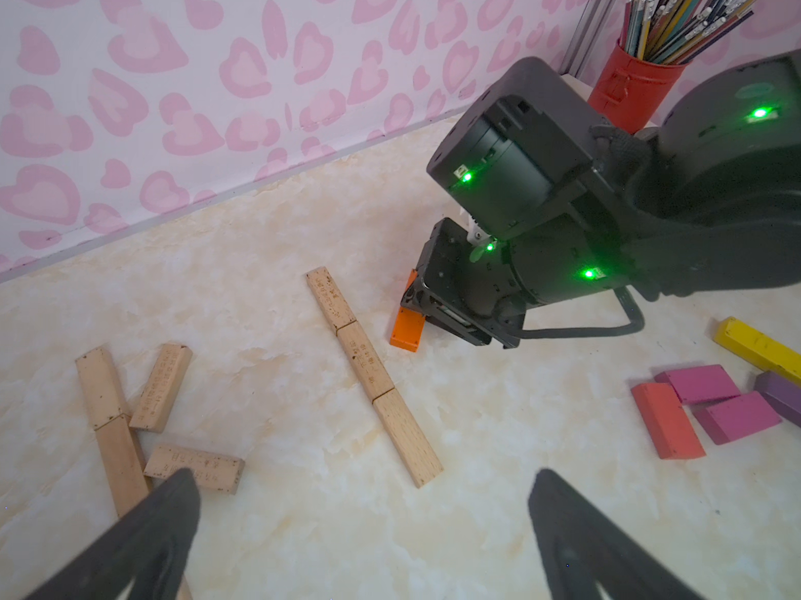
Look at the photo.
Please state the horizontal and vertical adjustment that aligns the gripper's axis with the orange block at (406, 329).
Right by 0.041 metres, then down by 0.091 metres
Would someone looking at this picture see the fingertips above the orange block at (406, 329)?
No
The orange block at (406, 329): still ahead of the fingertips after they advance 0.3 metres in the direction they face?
No
